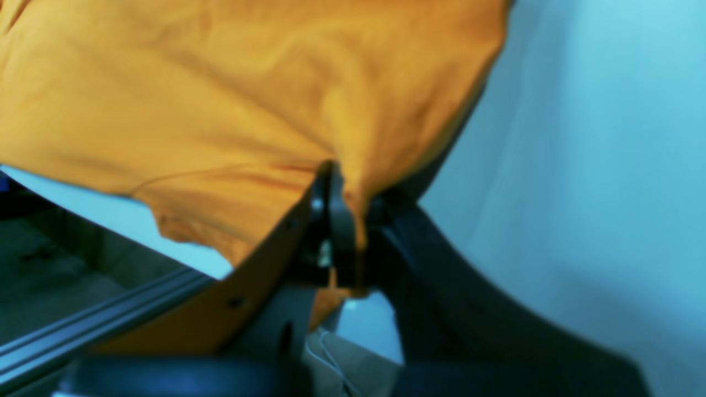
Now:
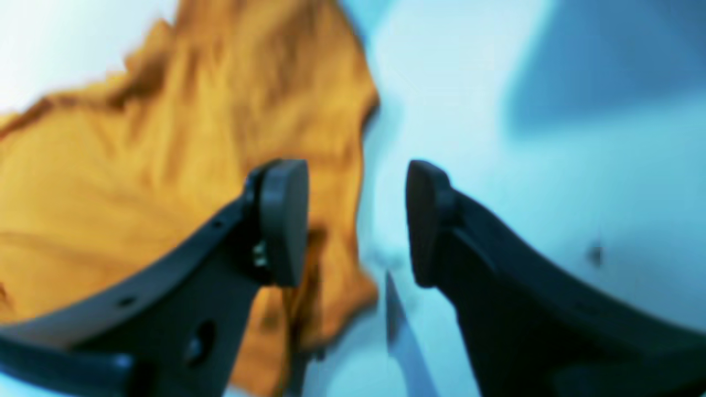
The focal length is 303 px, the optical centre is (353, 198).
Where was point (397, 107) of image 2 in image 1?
out of view
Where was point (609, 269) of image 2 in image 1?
out of view
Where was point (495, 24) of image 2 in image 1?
out of view
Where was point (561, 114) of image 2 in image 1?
out of view
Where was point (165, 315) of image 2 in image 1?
on the gripper
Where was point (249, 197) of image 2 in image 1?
on the gripper
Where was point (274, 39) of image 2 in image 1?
out of view
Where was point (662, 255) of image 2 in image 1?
out of view
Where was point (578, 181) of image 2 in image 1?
out of view
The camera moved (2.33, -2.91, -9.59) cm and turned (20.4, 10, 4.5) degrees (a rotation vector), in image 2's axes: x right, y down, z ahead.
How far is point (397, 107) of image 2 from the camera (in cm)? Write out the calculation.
Match in image 1: out of view, so can't triangulate
Depth ≈ 21.0 cm
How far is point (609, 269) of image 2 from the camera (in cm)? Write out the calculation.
Match in image 1: out of view, so can't triangulate
Depth ≈ 17.4 cm
